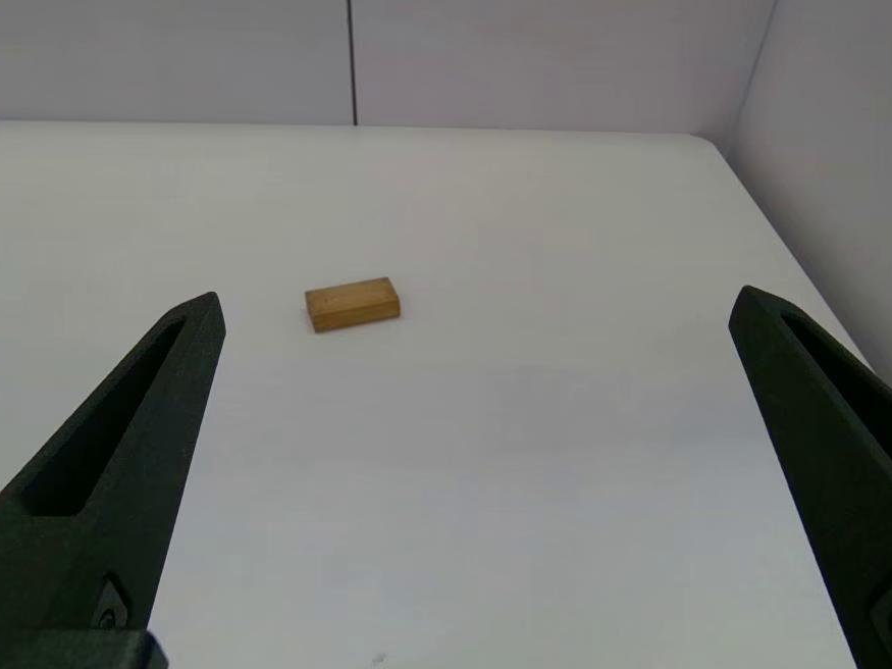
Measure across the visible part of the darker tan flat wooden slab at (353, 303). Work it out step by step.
Actual span ≈ 6.2 cm
Opposite edges: (308, 312), (397, 296)
Span in pixels = √((397 − 308)² + (312 − 296)²) = 90 px
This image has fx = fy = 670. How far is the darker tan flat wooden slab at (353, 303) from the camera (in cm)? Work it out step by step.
Depth = focal length × actual span ÷ span in pixels = 670 × 6.2 ÷ 90 = 46.2 cm
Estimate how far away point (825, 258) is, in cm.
51.7
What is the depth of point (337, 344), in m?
0.441
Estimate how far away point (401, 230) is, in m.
0.540
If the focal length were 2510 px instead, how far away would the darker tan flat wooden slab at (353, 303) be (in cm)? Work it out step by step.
Depth = focal length × actual span ÷ span in pixels = 2510 × 6.2 ÷ 90 = 172.9 cm
